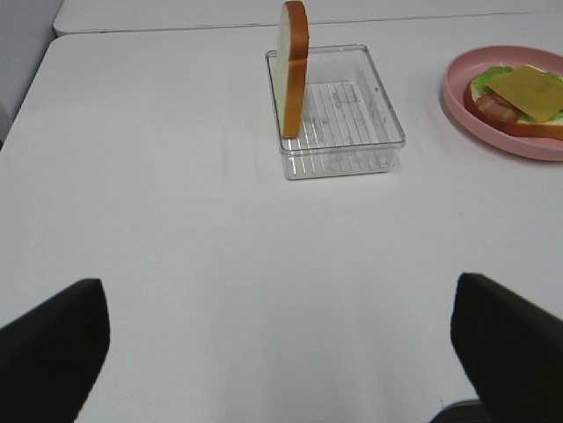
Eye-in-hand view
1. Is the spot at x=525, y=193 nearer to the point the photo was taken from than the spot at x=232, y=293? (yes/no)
no
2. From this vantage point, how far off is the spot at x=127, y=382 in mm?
346 millimetres, roughly.
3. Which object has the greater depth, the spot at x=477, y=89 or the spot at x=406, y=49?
It would be the spot at x=406, y=49.
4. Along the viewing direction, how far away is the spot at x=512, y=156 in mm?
Roughly 511 millimetres.
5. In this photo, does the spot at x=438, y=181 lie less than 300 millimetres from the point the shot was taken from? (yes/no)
no
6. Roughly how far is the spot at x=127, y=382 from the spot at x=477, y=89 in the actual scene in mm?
Best guess: 504 millimetres.
